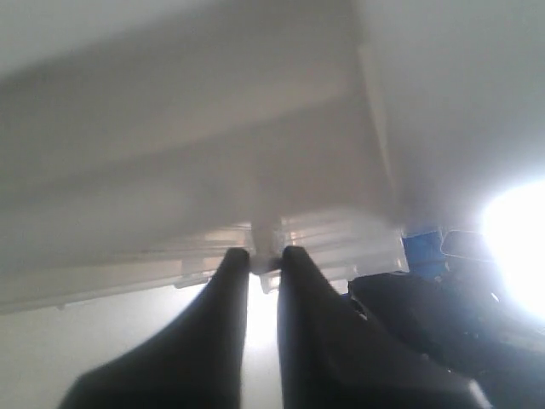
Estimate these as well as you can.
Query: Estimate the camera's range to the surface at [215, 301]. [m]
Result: 0.086 metres.
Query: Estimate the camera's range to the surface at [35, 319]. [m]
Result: 0.249 metres.
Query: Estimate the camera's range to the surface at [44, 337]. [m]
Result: 0.252 metres.
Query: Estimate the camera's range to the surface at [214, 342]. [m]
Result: 0.070 metres.
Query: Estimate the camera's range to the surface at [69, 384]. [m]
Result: 0.261 metres.
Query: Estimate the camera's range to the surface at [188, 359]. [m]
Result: 0.064 metres.
